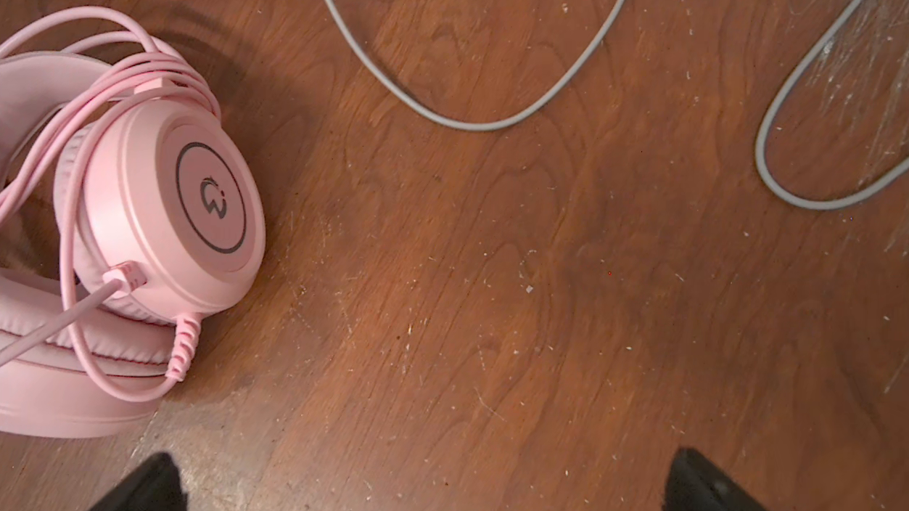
gap fingertips the pink headset near (74, 347) - 15 cm
the earcup near (88, 266) left or right of hand - left
forward gap from the jaw tips along the approach axis to the earcup near (88, 266) - 10 cm
